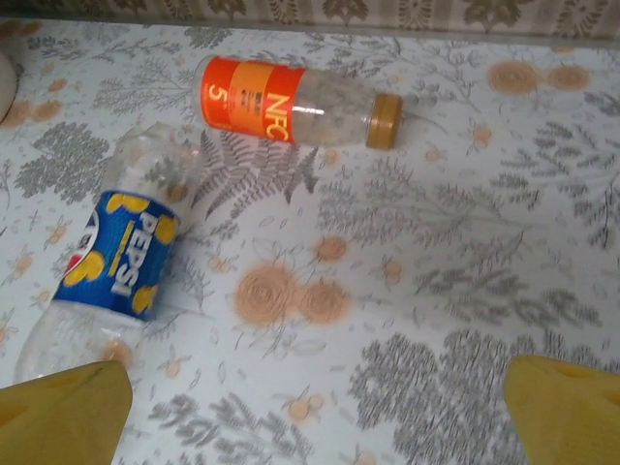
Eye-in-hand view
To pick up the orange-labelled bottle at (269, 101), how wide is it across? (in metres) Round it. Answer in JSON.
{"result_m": 0.05}
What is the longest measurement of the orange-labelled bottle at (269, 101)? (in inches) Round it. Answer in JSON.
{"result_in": 6}
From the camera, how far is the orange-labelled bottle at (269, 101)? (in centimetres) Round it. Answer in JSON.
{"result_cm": 27}
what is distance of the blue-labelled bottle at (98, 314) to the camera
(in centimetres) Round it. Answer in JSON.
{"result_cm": 23}
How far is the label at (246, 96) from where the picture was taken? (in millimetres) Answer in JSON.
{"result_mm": 276}
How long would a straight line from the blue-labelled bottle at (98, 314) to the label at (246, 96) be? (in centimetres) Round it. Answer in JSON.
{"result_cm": 18}
